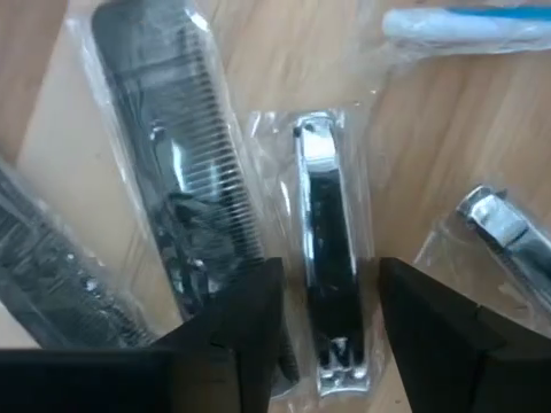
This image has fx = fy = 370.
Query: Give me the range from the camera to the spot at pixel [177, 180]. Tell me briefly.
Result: 11.5 cm.
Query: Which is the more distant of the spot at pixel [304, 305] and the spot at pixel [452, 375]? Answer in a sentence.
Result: The spot at pixel [304, 305] is deeper.
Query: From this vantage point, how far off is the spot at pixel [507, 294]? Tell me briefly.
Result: 10.4 cm or so.
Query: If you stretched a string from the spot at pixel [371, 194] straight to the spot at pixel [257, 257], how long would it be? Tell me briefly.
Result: Best guess: 3.9 cm.
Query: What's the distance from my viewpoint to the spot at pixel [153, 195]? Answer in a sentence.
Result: It's roughly 11.7 cm from the lens.
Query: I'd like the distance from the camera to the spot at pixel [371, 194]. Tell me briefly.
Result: 10.8 cm from the camera.
